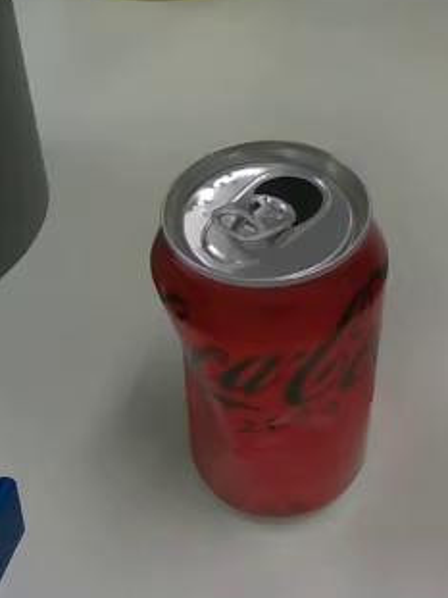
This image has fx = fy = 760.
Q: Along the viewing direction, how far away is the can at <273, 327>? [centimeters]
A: 18.6
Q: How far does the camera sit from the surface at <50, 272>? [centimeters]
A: 36.5
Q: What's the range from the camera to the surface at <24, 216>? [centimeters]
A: 36.9
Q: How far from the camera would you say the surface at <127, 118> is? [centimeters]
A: 44.1
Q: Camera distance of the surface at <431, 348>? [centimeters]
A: 31.7
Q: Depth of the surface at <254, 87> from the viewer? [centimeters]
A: 45.4
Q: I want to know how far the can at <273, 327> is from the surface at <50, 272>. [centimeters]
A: 20.2
